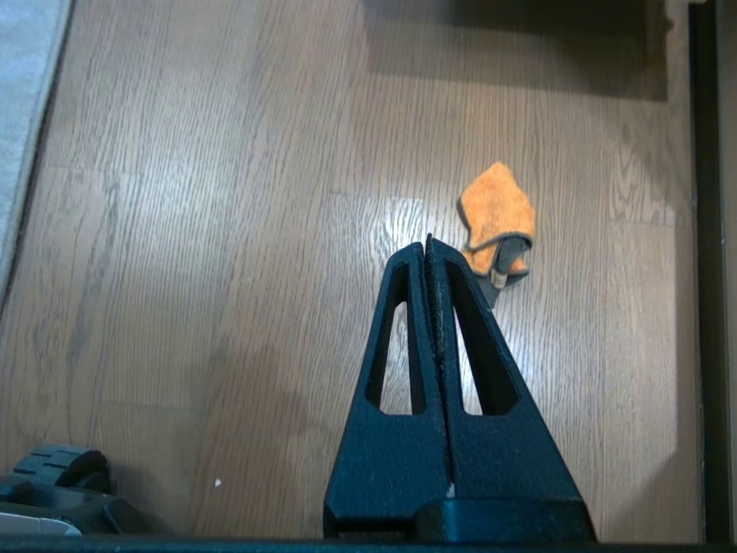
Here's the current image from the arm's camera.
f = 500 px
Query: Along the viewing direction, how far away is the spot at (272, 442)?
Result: ~61 cm
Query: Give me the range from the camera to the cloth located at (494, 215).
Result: ~63 cm
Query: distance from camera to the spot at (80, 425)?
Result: ~61 cm
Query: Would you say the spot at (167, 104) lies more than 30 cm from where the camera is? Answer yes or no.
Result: yes
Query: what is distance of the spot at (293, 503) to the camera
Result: ~60 cm
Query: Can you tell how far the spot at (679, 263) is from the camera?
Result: ~66 cm
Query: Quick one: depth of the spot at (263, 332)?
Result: ~63 cm
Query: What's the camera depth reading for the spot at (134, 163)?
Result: ~67 cm
